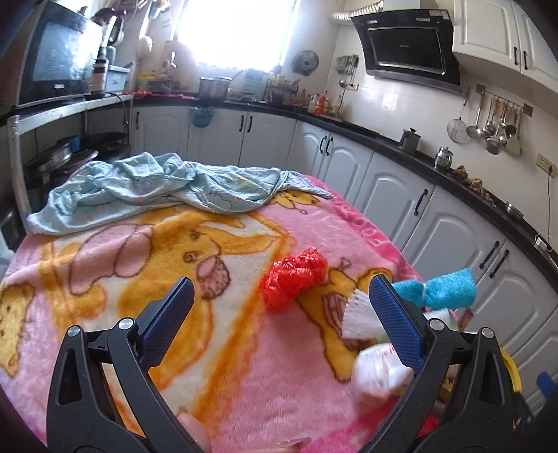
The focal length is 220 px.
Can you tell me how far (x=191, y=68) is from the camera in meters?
1.428

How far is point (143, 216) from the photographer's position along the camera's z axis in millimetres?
345

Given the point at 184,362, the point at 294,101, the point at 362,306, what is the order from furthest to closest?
1. the point at 294,101
2. the point at 362,306
3. the point at 184,362

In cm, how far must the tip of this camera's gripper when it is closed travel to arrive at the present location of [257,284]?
17.0

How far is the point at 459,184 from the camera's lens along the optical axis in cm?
63.9

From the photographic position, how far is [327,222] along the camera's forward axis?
0.488 metres

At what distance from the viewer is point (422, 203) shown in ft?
2.596

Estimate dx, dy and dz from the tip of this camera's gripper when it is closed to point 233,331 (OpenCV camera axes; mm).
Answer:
(-51, 92, 88)

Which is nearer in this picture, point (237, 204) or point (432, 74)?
point (237, 204)

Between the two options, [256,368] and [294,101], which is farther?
[294,101]

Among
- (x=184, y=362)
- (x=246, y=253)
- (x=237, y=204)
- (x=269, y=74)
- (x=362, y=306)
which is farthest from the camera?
(x=269, y=74)

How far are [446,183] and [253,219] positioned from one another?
78.3 centimetres

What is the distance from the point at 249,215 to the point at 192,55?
185.6 cm

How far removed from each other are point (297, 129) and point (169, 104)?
1.014 meters

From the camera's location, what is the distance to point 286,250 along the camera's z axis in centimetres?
36.9

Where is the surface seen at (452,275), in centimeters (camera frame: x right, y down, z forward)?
(26.8, 8.4, 24.4)

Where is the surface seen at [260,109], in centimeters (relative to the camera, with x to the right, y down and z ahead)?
(-13.7, -84.8, 147.4)

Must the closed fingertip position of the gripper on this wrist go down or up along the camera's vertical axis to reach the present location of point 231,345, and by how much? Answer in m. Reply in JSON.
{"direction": "down", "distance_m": 0.101}

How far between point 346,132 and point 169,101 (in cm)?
117.7

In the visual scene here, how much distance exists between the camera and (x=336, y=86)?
1890 mm

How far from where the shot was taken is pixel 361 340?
237mm

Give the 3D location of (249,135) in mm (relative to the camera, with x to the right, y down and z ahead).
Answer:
(-226, -658, 1540)

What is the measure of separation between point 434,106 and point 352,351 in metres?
1.623

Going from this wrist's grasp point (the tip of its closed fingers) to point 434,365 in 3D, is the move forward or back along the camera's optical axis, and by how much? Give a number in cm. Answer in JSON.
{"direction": "back", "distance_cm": 9.0}

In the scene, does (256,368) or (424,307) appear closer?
(256,368)

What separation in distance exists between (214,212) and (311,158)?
1244mm

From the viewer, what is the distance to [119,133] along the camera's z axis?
40.42 inches
